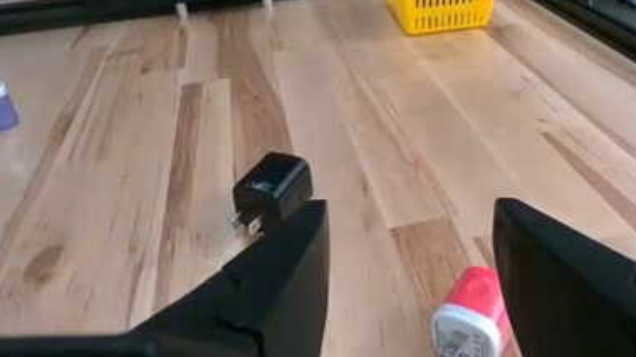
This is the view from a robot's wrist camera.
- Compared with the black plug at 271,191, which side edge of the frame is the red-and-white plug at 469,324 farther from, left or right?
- Left.
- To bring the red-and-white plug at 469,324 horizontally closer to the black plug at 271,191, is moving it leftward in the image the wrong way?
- No.
